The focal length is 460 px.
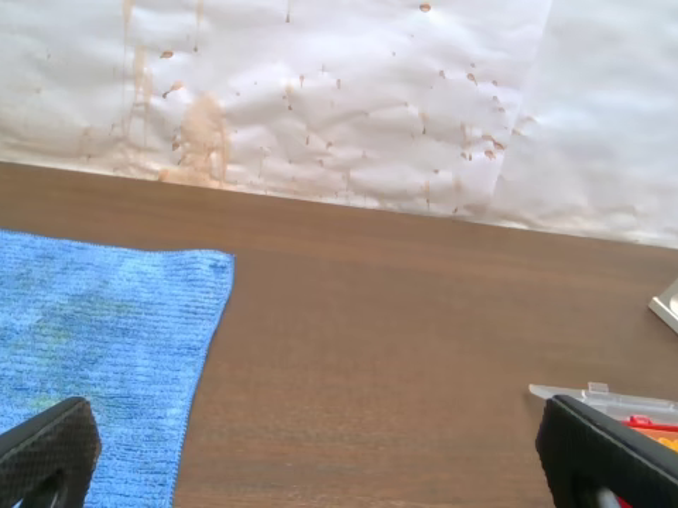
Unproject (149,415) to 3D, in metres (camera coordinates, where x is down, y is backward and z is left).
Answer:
(0.102, -0.280, 0.120)

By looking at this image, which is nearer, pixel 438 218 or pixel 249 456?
pixel 249 456

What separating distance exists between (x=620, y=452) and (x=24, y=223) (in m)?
0.530

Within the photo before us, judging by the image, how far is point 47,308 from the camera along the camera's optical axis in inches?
13.59

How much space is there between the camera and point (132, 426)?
271 millimetres

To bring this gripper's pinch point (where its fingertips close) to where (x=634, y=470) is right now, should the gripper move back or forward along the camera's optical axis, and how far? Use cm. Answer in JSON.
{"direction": "back", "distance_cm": 2.7}

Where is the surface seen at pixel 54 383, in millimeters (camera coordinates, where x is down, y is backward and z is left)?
(85, -286, 187)

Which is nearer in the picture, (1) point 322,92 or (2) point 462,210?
(1) point 322,92

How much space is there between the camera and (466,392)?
1.172ft

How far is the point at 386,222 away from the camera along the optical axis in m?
0.603

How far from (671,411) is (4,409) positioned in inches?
18.71

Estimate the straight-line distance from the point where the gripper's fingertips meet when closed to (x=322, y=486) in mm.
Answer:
197

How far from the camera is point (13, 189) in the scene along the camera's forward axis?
1.669ft

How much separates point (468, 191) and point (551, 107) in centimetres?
14.1

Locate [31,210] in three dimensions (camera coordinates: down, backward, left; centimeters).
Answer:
(-4.7, -47.5, 33.5)

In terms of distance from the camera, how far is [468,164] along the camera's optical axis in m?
0.616

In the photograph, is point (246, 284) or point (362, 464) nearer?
point (362, 464)

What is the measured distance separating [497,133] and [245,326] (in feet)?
1.371

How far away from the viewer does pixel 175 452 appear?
26.3 cm

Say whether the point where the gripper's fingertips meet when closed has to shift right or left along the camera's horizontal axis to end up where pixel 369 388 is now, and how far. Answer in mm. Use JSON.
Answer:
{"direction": "right", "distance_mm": 29}

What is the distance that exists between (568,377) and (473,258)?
19.0cm

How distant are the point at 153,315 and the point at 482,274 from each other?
1.149 feet

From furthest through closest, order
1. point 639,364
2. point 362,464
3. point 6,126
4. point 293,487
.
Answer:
point 6,126, point 639,364, point 362,464, point 293,487

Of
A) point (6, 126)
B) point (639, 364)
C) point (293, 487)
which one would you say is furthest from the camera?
point (6, 126)

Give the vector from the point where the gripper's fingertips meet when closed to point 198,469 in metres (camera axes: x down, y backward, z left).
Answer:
(0.089, -0.163, 0.075)

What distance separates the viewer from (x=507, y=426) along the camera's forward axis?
334 mm

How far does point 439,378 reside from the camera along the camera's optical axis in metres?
0.365
